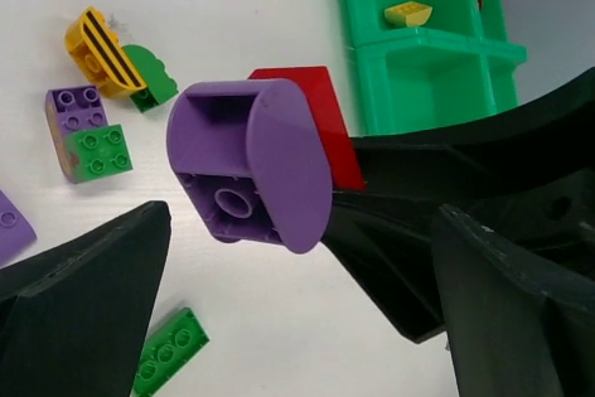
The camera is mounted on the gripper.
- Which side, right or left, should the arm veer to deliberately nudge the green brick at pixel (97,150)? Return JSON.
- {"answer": "left"}
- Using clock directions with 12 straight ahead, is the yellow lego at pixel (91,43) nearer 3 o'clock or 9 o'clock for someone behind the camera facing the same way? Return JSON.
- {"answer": "9 o'clock"}
